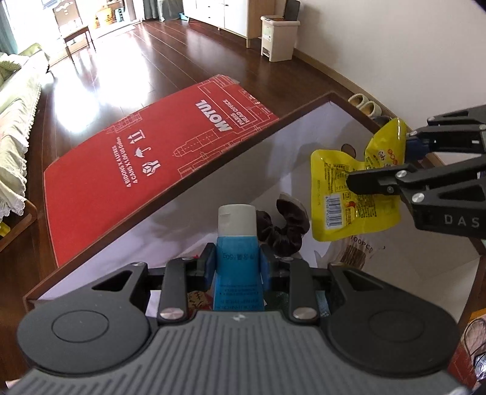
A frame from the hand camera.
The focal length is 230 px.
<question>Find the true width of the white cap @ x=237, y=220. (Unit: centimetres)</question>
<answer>2.6 centimetres</answer>
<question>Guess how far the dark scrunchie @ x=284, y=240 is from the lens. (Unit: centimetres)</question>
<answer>21.8 centimetres</answer>
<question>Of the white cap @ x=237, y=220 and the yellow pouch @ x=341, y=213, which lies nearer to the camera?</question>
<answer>the white cap</answer>
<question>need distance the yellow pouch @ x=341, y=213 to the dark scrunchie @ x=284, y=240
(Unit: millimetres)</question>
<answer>68 millimetres</answer>
